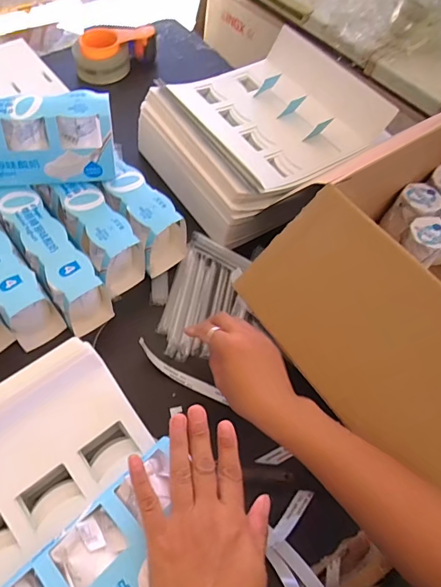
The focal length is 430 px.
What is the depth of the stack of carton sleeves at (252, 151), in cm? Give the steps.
Endpoints: (176, 197), (336, 60)
True span ≈ 34.9 cm
Span in the image = √((336 − 176)² + (197 − 60)²) = 211 px
Depth = focal length × true span / span in the image = 430 × 34.9 / 211 = 71.1 cm
